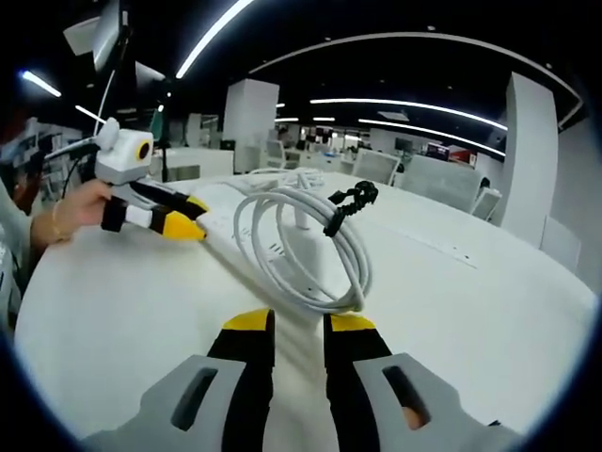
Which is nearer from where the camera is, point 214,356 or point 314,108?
point 214,356

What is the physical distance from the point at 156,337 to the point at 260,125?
16.106 ft

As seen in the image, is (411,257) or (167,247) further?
(411,257)

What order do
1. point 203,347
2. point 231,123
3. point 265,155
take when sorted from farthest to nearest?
point 231,123 → point 265,155 → point 203,347

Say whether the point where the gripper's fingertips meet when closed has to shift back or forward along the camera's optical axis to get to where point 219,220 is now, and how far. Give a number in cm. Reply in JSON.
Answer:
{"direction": "forward", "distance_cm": 10.6}

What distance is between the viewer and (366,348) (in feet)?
0.218

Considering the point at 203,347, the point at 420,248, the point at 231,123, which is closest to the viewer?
the point at 203,347

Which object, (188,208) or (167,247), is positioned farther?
(188,208)

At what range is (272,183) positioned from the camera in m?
0.469

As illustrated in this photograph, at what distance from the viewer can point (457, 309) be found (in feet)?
0.491

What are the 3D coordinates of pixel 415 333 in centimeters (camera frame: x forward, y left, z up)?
(12.8, -9.6, -9.1)

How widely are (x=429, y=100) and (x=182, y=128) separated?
596.1 cm

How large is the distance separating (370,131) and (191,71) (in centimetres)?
462.9

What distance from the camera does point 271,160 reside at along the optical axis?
3.355 meters

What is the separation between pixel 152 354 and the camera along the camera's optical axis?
85 mm

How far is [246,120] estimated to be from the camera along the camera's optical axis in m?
4.041

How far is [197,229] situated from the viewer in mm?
207

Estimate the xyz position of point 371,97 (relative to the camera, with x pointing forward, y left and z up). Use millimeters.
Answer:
(3692, -1637, 2940)

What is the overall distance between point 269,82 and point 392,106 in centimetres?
309.8

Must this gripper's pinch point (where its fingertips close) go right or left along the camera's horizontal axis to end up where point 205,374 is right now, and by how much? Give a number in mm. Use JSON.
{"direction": "left", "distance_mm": 48}

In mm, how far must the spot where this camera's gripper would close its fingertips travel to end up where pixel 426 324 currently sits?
109

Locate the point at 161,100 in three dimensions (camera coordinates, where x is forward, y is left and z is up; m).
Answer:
(1.127, 1.169, 1.056)

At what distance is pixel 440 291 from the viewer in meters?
0.180

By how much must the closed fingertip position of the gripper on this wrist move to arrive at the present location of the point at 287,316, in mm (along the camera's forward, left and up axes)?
(17, 21, -16)

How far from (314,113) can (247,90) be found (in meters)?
1.857

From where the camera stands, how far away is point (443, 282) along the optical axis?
0.196 meters

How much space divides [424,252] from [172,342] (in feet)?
1.097
